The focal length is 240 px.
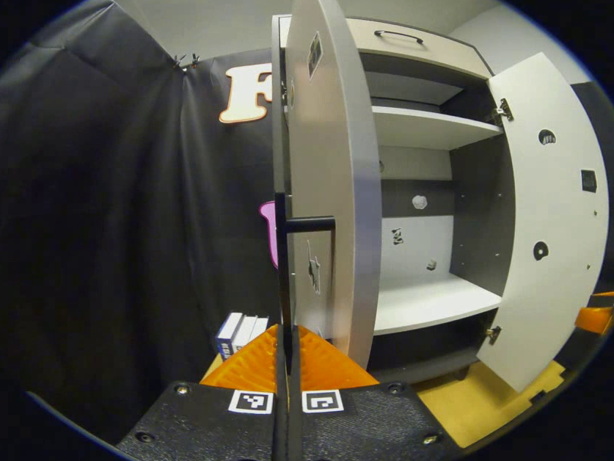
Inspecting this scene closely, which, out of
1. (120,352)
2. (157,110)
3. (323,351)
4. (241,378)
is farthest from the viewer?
(157,110)

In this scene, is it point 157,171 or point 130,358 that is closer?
point 130,358

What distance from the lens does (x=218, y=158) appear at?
604 mm

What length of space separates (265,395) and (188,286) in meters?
0.726

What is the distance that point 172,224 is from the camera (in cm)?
63.8

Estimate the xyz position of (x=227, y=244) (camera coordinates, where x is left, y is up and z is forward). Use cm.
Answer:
(22.3, -4.5, 63.4)

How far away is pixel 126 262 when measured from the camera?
48.6 centimetres

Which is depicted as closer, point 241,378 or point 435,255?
point 241,378

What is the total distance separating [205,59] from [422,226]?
91.0 centimetres

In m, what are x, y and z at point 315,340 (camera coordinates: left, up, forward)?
(-0.005, -0.068, 0.115)

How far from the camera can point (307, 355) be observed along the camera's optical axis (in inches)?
3.97

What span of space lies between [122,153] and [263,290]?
2.028 feet

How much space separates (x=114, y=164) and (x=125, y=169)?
0.132 feet

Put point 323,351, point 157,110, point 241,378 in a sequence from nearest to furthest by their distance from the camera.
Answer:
point 241,378 → point 323,351 → point 157,110

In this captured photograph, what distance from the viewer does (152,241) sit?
0.571 m

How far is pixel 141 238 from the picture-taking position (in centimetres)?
53.5

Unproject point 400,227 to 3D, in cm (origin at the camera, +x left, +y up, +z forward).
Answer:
(-20.6, 0.5, 48.8)

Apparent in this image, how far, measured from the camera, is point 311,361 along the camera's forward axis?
95 mm

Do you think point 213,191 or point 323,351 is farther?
point 213,191

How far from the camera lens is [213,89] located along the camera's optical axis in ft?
1.874

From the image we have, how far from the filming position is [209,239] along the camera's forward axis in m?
0.631

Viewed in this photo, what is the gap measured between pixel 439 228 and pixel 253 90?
2.178 ft

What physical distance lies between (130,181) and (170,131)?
25.2 cm
